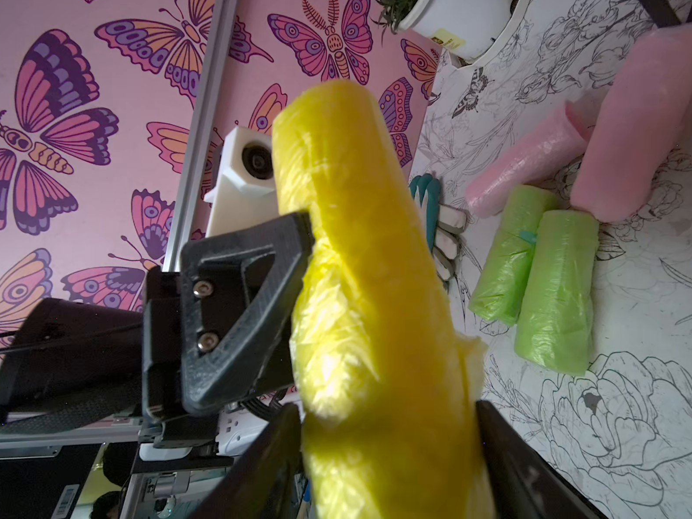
**Question:** Lining up with the pink roll at 646,105 — what's the left/right and up/down move for the gripper? Give it in centimeters.
**Answer:** 20.5cm to the right; 8.1cm up

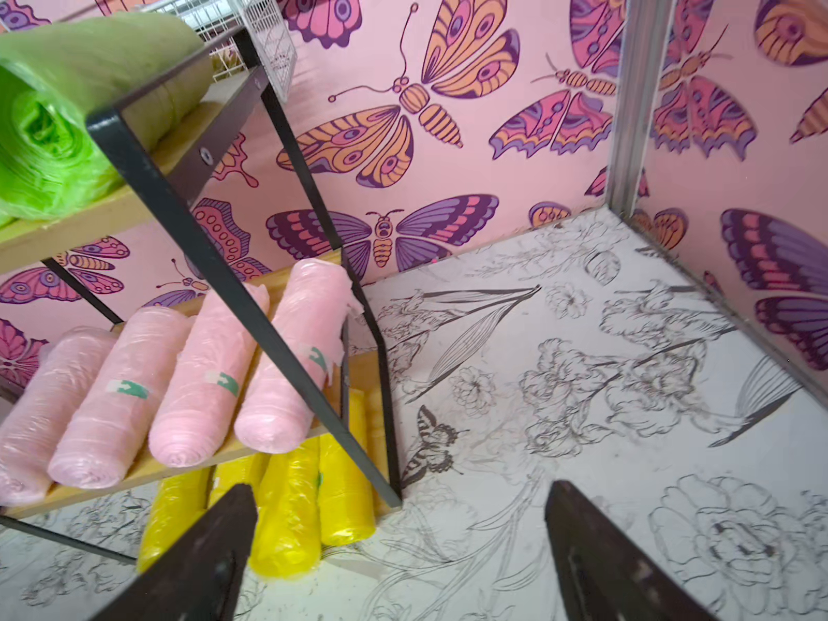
**Question:** Lining up with the green roll at 78,76 — what's the left/right and up/down move for the gripper? Give it in centimeters.
**Answer:** 10.8cm to the left; 9.9cm up

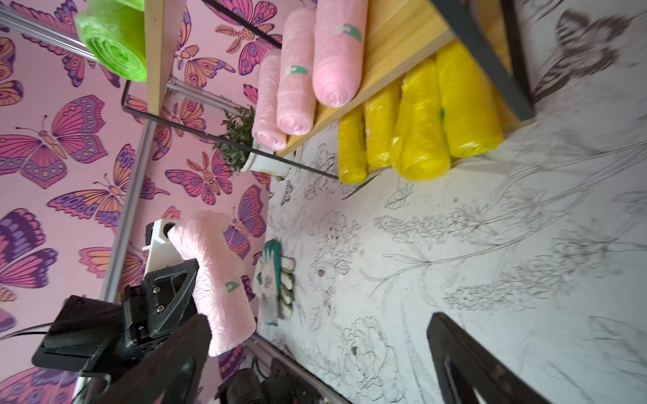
**Question:** Lining up with the stray pink roll at 268,135 — what's the left/right and up/down move for the gripper? Give it in centimeters.
**Answer:** 7.3cm to the left; 1.8cm up

